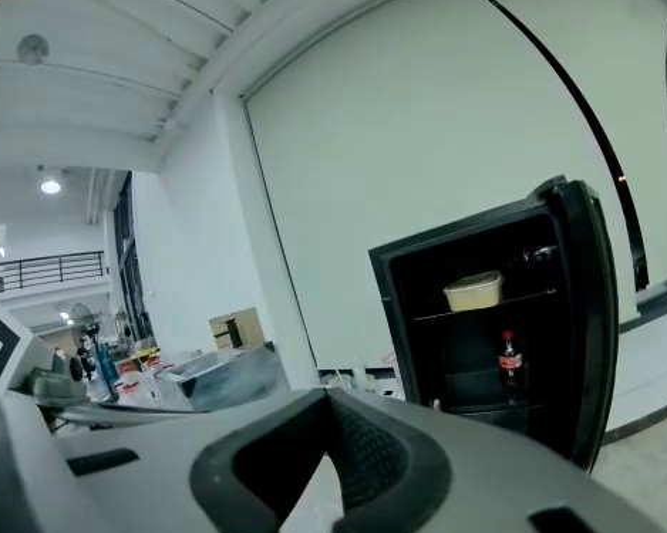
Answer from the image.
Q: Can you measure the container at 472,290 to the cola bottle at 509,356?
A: 0.255 metres
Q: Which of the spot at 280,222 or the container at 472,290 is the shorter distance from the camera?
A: the container at 472,290
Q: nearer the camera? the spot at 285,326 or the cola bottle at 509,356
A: the cola bottle at 509,356
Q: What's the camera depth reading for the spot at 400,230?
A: 0.976 metres
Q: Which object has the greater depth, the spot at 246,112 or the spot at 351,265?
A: the spot at 246,112
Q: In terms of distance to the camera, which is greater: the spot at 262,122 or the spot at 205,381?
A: the spot at 262,122
